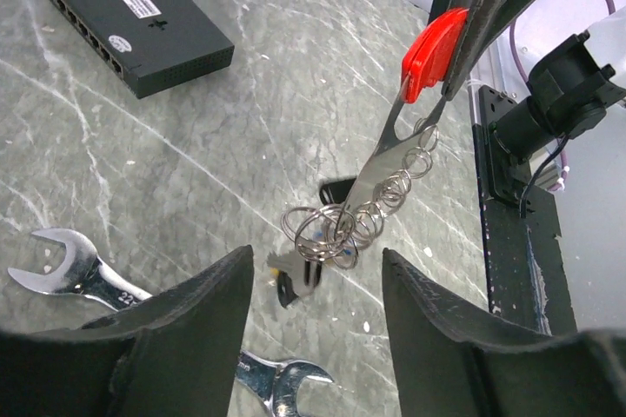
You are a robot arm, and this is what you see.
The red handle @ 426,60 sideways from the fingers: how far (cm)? Right by 3.5 centimetres.
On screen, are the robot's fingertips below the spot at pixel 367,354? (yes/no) No.
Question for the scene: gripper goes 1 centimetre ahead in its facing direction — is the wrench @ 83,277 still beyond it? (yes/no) Yes.
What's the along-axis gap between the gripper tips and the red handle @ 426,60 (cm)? 2.9 centimetres.
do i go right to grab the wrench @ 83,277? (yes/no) No.
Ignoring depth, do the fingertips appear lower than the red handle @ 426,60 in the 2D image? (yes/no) Yes.
